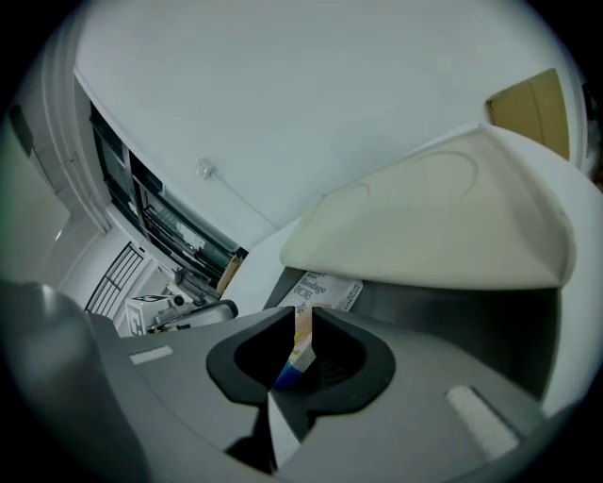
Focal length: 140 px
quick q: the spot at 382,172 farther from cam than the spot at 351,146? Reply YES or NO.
NO
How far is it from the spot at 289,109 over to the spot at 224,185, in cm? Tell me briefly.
Around 48 centimetres, point to point.
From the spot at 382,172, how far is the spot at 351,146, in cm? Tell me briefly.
That's roughly 37 centimetres.
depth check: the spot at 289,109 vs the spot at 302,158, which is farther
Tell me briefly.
The spot at 302,158, by depth.
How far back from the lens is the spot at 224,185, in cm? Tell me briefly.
Around 66 centimetres.
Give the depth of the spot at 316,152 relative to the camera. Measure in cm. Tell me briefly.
Maybe 47 centimetres.
